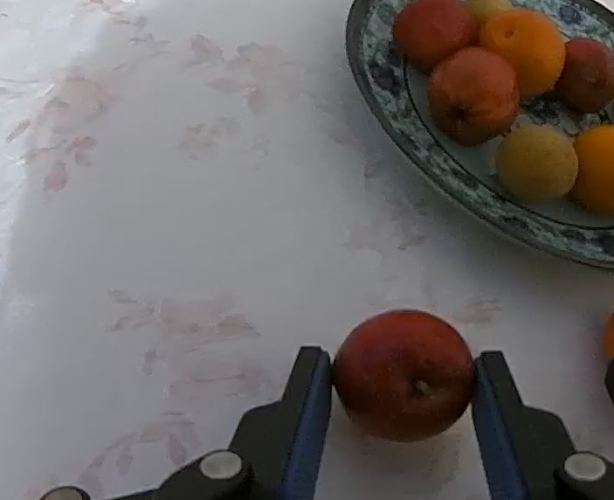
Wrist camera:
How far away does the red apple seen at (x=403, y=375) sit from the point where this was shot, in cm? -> Around 11 centimetres.
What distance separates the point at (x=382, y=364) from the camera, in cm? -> 11 centimetres from the camera.
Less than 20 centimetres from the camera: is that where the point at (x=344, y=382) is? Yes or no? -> yes
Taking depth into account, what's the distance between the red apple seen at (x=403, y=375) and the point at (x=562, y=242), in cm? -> approx 8 centimetres
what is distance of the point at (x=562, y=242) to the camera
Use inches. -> The camera is 6 inches from the point at (x=562, y=242).
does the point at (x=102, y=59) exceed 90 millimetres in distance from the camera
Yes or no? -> yes
